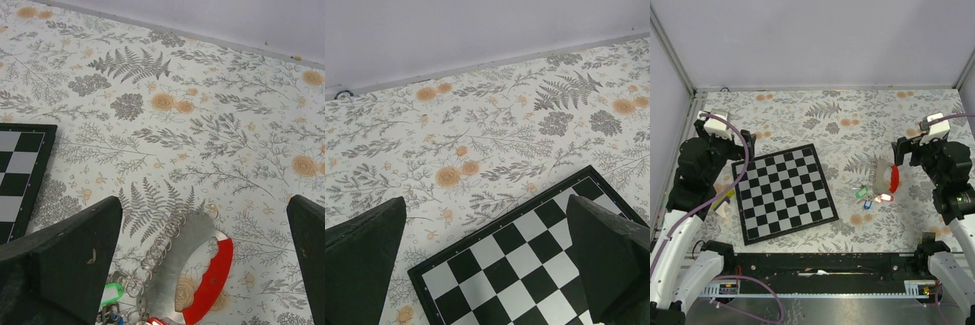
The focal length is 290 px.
* **the red-handled knife located at 177,271 L-R distance from jaws:** Left by 36 mm.
* **TCP to the red-handled knife located at 177,271 along tool axis:** 55 mm.
